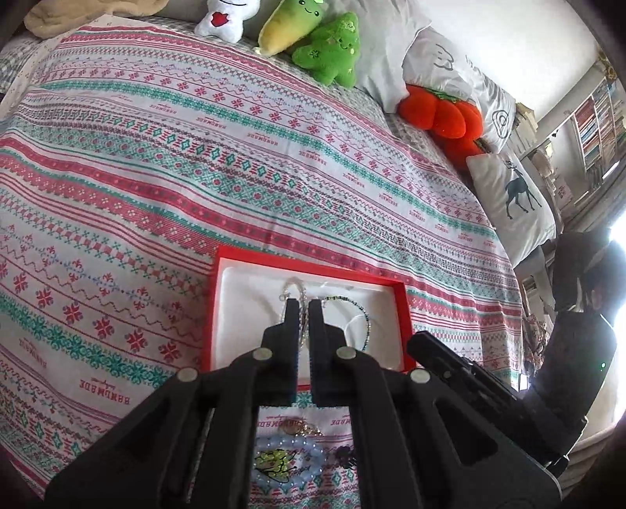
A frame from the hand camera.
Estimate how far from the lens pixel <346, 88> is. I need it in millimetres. 522 mm
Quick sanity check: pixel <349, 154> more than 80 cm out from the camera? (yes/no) No
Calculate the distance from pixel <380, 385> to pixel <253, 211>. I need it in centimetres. 19.4 cm
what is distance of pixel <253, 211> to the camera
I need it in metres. 0.225 m
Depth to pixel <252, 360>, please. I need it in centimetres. 7.5 cm
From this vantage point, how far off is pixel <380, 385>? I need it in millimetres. 61 mm
